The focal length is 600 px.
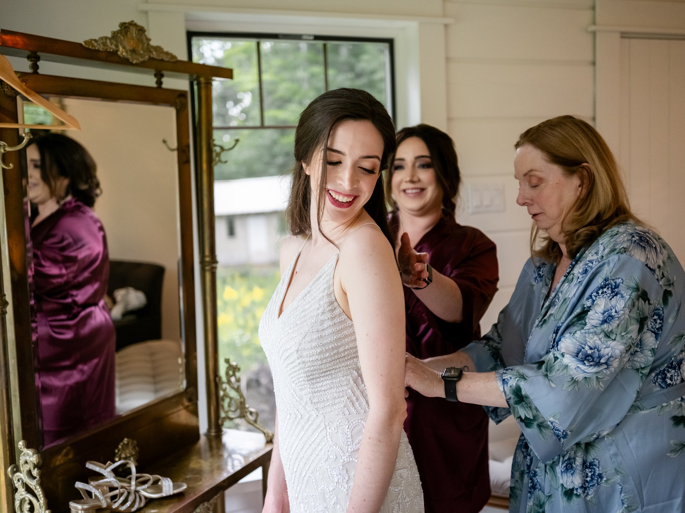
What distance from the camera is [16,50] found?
1.36 metres

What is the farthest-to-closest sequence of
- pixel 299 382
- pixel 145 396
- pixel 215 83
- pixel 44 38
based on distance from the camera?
pixel 215 83 → pixel 145 396 → pixel 44 38 → pixel 299 382

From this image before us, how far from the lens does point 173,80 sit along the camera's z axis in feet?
7.08

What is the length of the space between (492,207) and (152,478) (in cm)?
175

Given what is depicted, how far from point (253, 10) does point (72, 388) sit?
1.50 m

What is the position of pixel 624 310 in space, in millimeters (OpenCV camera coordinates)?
(586, 111, 1227)

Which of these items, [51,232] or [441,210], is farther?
[441,210]

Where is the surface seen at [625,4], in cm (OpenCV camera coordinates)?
(129, -115, 269)

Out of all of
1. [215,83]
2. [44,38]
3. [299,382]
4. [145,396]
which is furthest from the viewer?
[215,83]

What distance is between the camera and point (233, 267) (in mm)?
2671

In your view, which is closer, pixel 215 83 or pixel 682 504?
pixel 682 504

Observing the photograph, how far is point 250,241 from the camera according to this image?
8.83 feet

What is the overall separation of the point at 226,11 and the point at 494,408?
5.51 feet

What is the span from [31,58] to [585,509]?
162cm

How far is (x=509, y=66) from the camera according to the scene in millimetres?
2617

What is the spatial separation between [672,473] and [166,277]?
1.43 meters

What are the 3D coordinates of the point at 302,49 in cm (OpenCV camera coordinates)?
(-17, -89, 258)

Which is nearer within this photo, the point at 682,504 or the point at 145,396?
the point at 682,504

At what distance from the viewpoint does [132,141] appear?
1687mm

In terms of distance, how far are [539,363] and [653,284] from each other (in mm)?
292

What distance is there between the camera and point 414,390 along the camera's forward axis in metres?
1.75

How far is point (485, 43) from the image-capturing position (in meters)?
2.58

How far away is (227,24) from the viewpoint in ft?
7.79
